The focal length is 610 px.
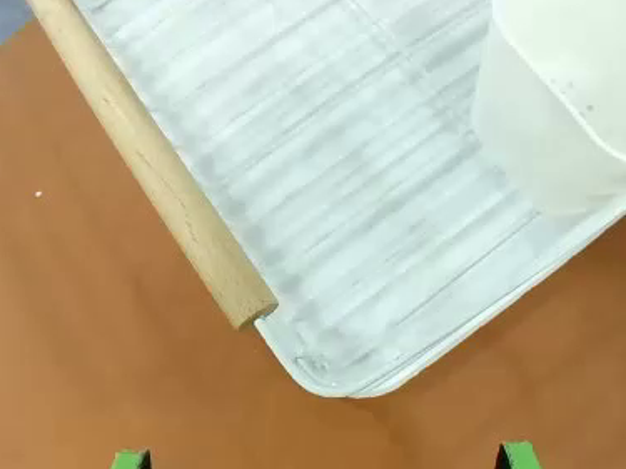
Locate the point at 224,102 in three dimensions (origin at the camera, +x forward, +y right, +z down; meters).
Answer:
(0.319, -0.047, -0.071)

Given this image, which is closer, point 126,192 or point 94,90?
point 94,90

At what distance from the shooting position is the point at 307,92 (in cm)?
31.4

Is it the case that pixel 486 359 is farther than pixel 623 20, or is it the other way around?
pixel 486 359

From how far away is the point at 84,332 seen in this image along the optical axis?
0.308 m

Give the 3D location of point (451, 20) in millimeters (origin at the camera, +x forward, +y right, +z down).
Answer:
(312, 75, -118)

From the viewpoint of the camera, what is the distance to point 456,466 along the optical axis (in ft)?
0.881

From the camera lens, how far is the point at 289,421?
0.284 metres

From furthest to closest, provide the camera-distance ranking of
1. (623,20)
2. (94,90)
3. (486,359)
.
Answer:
(486,359) > (94,90) > (623,20)

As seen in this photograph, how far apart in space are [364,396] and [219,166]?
13.8cm

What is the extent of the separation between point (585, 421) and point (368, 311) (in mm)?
121

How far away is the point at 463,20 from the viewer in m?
0.311

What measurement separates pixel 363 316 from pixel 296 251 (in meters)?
0.046

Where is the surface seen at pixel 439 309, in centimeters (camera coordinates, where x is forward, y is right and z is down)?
(28.3, 6.1, 3.5)

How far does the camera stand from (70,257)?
31.8cm

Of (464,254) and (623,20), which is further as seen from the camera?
(464,254)

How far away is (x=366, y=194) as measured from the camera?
29.9 centimetres

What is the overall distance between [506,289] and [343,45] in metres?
0.154

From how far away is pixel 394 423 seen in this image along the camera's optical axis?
277 mm

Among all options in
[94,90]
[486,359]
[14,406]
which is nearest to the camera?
[94,90]

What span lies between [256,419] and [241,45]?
20.0cm

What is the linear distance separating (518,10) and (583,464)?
216mm

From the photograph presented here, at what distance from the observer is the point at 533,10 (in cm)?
15.5
